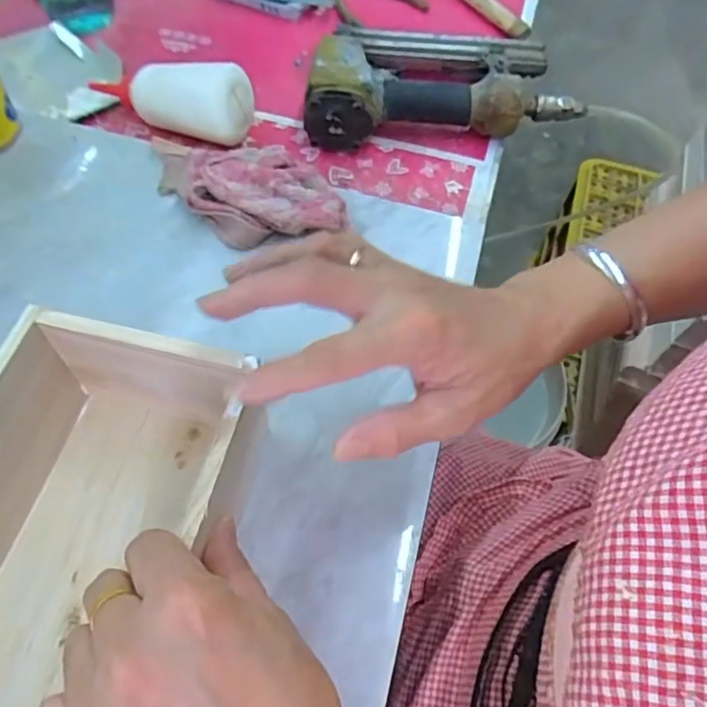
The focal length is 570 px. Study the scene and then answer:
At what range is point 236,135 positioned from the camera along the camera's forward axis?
513 millimetres

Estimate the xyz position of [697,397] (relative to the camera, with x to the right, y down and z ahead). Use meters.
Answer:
(0.132, 0.017, 0.219)

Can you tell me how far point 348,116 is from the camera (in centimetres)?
48.7

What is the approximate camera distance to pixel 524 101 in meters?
0.512

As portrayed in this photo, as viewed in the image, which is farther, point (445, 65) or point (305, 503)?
point (445, 65)

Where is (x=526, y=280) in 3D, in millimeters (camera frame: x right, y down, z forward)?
(91, -38, 299)

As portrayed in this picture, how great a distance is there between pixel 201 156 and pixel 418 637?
1.337 feet

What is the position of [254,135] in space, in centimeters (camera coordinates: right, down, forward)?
(-9.3, -20.5, 53.8)

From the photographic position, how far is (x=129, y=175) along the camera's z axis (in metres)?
0.480

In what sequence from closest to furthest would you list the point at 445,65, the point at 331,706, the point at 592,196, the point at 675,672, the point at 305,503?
1. the point at 675,672
2. the point at 331,706
3. the point at 305,503
4. the point at 445,65
5. the point at 592,196

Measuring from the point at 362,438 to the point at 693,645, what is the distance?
0.140 meters

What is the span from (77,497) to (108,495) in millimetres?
17

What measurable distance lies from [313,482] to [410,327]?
5.62 inches

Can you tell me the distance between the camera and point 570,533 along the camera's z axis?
353mm

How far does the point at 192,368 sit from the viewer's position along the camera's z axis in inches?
11.78

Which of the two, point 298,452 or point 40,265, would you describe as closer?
point 298,452

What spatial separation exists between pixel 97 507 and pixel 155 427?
57mm

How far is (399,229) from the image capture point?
46.8 centimetres

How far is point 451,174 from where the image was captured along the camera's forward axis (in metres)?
0.514

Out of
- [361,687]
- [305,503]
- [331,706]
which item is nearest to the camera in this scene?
[331,706]

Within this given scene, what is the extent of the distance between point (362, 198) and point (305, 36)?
10.36 inches

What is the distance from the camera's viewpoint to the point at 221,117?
0.489m

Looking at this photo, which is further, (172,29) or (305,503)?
(172,29)
